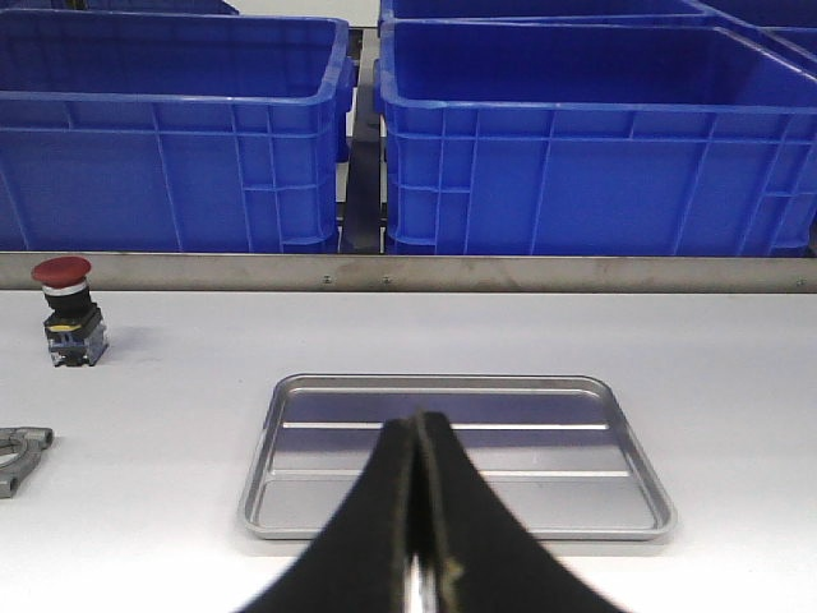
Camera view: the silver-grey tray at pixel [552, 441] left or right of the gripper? right
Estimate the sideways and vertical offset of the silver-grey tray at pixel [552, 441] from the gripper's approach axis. right by 9.0 centimetres and down by 16.2 centimetres
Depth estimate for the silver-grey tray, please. 40.7 centimetres
